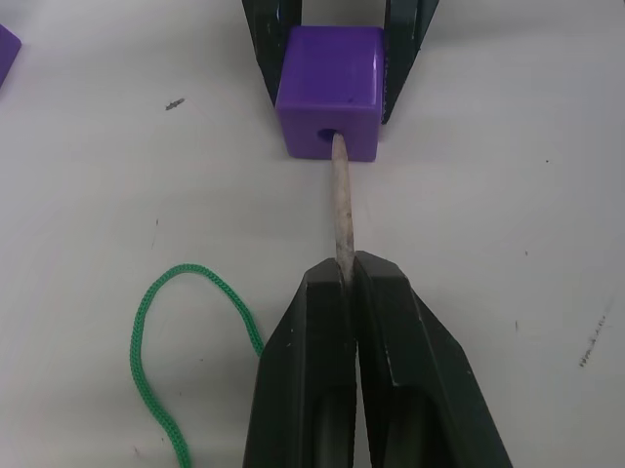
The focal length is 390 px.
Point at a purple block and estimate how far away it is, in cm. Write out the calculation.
Location: (330, 85)
Endpoints: (327, 158), (330, 26)
Size in the image = √((330 − 327)² + (158 − 26)²) = 132 px
True size ≈ 4.0 cm
Distance from the camera = focal length × true size ÷ size in the image = 390 × 4.0 ÷ 132 = 11.8 cm
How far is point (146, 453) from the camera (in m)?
0.104
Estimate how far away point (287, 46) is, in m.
0.118
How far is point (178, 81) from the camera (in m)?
0.147
